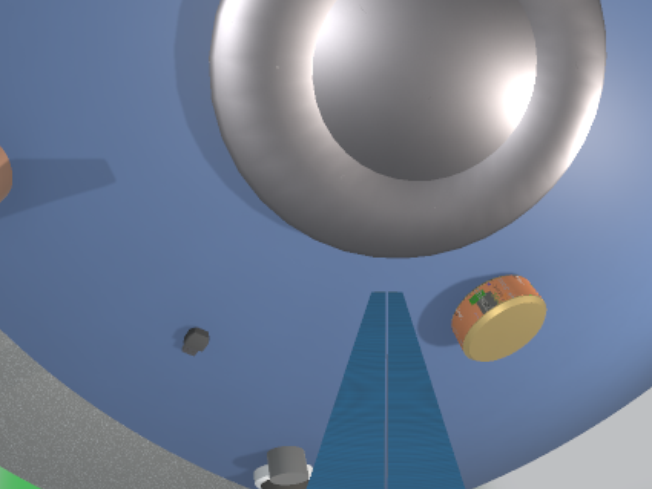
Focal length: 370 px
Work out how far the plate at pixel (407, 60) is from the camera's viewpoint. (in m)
0.174 meters

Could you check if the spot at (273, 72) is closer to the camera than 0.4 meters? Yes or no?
Yes

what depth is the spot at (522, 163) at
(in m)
0.213 meters

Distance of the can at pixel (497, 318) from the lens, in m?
0.266 meters

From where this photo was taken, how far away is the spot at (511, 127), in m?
0.203 meters

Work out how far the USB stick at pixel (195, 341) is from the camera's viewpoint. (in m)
0.268 meters

